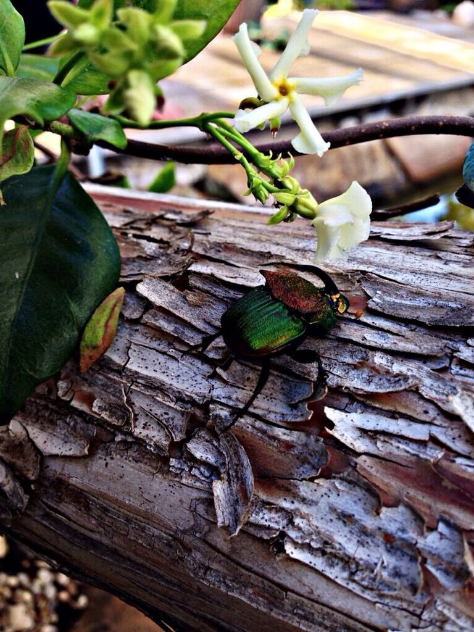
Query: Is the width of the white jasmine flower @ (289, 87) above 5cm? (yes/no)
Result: No
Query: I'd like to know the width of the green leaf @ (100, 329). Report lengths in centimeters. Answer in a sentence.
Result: Side to side, the width of the green leaf @ (100, 329) is about 0.5cm.
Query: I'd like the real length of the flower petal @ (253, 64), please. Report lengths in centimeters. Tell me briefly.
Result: Lengthwise, the flower petal @ (253, 64) comes in at around 1.2cm.
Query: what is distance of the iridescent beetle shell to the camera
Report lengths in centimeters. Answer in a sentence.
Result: The z-distance from the camera to the iridescent beetle shell is 14.8cm.
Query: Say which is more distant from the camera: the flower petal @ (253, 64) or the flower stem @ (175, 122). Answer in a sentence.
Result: Of the flower petal @ (253, 64) and the flower stem @ (175, 122), the more remote from the camera is the flower stem.
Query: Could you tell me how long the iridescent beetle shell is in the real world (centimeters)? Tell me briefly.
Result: Physically, the iridescent beetle shell is about 2.1cm in length.
